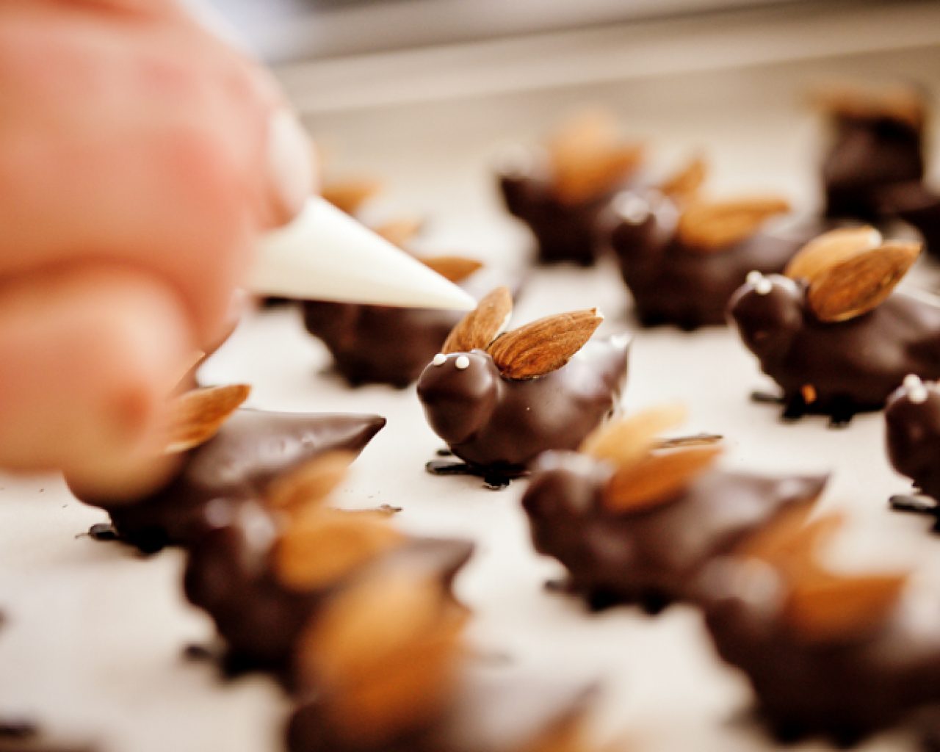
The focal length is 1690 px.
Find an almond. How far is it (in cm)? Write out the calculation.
Pixel: (383, 654)
Edges: (344, 734), (427, 579)
Size in the image = √((427 - 344)² + (734 - 579)²) = 176 px
Physical size ≈ 2.3 cm
Depth = focal length · physical size / size in the image = 1690 · 2.3 / 176 = 22.1 cm
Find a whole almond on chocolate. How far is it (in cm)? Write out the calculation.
Pixel: (543, 344)
Edges: (496, 365), (603, 318)
Size in the image = √((603 - 496)² + (365 - 318)²) = 117 px
Physical size ≈ 2.2 cm
Depth = focal length · physical size / size in the image = 1690 · 2.2 / 117 = 31.8 cm
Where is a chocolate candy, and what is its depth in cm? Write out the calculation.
Pixel: (234, 472)
Edges: (116, 529), (378, 416)
Size in the image = √((378 - 116)² + (529 - 416)²) = 285 px
Physical size ≈ 5.2 cm
Depth = focal length · physical size / size in the image = 1690 · 5.2 / 285 = 30.8 cm
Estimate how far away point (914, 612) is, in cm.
23.6
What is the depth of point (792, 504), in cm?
28.2
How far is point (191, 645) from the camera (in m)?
0.273
